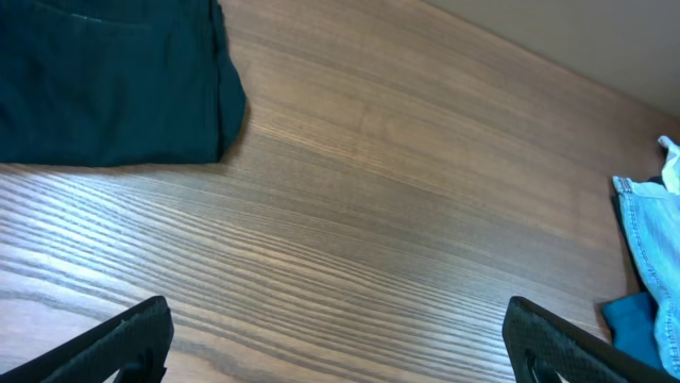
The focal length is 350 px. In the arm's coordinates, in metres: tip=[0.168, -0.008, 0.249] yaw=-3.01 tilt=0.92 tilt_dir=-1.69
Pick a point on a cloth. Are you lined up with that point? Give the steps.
Cloth: pixel (121, 90)
Going straight down, the gripper lands at: (253, 336)
Offset right in the picture ≈ -0.161 m
Offset up in the picture ≈ 0.229 m
Picture right, in the arm's axes = (cos(yaw), sin(yaw)) = (cos(-3.01), sin(-3.01)) = (-0.991, -0.131)
Picture up, in the arm's axes = (-sin(yaw), cos(yaw)) = (0.131, -0.991)
Move = offset right × picture right + offset up × picture up = -0.161 × (-0.991, -0.131) + 0.229 × (0.131, -0.991) = (0.190, -0.206) m
Goal = tip + move = (0.168, -0.008) + (0.190, -0.206) = (0.358, -0.214) m
Distance to move = √(0.190² + (-0.206)²) = 0.280 m
Lined up (within 0.02 m)? 0.280 ≥ 0.02, so no
